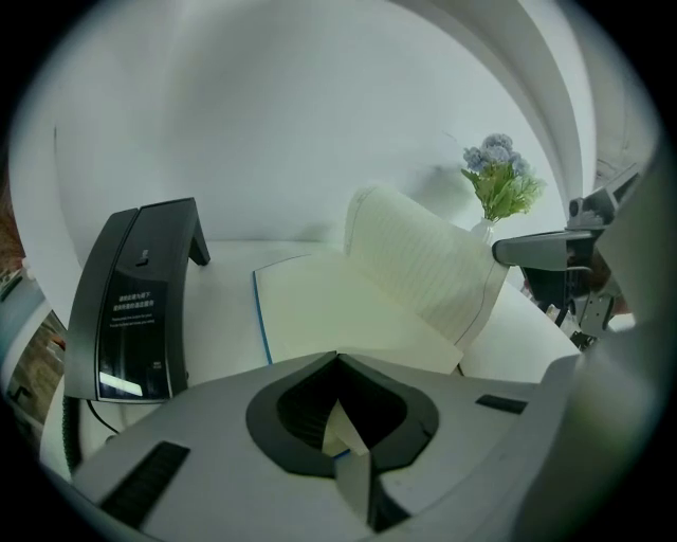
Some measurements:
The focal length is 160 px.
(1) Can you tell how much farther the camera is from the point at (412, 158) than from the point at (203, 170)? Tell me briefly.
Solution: Roughly 7.0 centimetres.
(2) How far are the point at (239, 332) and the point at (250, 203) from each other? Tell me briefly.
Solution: Roughly 22.4 centimetres.
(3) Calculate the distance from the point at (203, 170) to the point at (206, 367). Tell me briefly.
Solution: About 29.4 centimetres apart.
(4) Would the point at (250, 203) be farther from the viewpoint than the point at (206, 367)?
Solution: yes
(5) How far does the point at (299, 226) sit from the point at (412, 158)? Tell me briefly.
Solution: I get 26.4 centimetres.
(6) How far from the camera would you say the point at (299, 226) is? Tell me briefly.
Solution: Looks like 29.7 centimetres.
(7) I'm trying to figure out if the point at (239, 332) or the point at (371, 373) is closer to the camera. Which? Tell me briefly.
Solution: The point at (371, 373), I think.
